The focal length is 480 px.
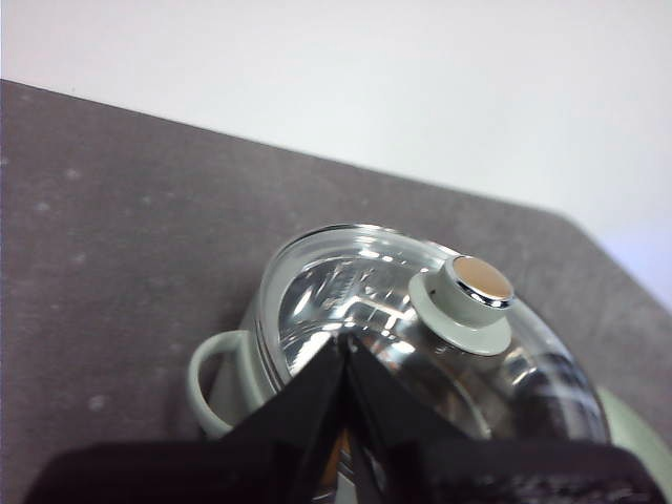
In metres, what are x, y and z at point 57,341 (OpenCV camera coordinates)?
(-0.216, 0.067, 0.362)

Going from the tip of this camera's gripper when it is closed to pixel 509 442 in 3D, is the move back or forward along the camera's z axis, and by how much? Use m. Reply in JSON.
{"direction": "back", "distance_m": 0.075}

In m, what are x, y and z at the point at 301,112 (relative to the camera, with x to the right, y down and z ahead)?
(-0.068, -0.227, 0.773)

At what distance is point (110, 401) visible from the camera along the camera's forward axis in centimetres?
34.1

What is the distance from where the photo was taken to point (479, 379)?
14.43 inches

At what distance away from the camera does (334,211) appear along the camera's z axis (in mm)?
684

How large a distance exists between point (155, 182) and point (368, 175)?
378 mm

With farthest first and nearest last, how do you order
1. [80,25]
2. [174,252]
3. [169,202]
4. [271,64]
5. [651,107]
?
[651,107]
[271,64]
[80,25]
[169,202]
[174,252]

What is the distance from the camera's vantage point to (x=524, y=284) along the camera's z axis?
0.734 m

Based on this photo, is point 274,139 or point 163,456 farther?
point 274,139

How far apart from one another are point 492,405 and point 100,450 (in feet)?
1.137

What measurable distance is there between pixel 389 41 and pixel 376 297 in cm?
50.1

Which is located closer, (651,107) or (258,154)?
(258,154)

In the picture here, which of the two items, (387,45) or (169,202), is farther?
(387,45)

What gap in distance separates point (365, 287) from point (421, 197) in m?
0.488

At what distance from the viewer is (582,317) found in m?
0.721

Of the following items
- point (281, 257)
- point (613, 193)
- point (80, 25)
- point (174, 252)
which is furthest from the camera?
point (613, 193)

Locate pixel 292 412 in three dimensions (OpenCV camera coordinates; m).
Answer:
(-0.009, 0.029, 0.088)

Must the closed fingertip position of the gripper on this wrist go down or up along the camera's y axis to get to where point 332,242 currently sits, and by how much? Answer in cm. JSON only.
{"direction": "up", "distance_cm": 3.5}

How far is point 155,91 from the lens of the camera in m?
0.690

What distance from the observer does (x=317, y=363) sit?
0.109 m

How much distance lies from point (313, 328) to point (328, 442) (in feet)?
0.853

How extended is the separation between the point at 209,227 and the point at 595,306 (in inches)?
24.06

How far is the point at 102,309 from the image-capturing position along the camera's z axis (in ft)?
1.313

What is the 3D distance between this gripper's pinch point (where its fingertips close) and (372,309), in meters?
0.260

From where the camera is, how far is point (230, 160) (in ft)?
2.251

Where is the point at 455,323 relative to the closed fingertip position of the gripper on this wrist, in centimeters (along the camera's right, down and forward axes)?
(6.5, 1.5, 14.5)
